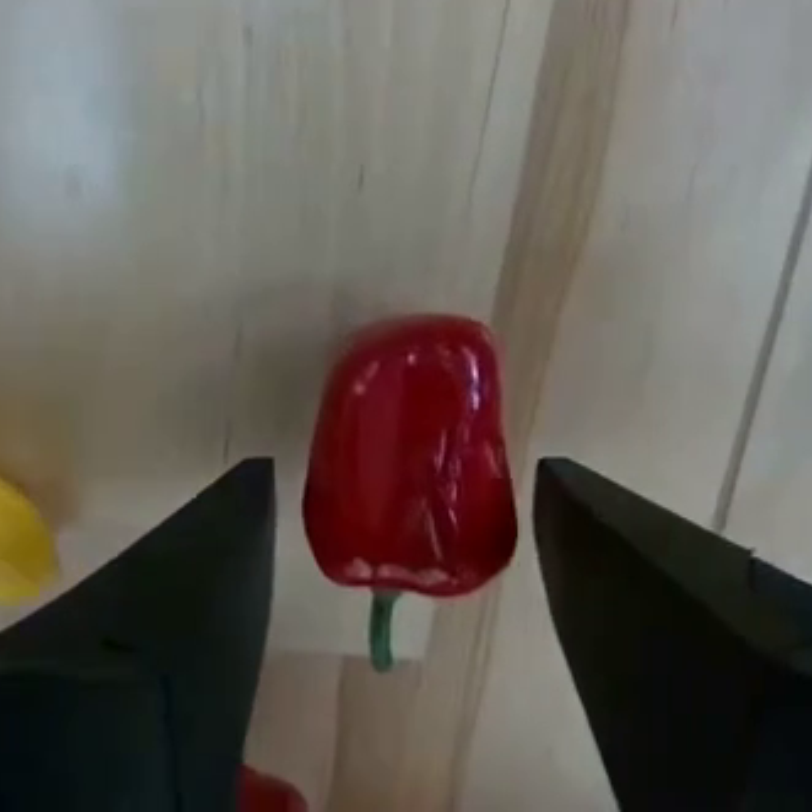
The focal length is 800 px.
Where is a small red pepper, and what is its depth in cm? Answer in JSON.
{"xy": [410, 509], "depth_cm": 9.5}
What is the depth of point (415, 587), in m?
0.097
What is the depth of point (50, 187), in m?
0.102
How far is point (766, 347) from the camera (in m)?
0.122
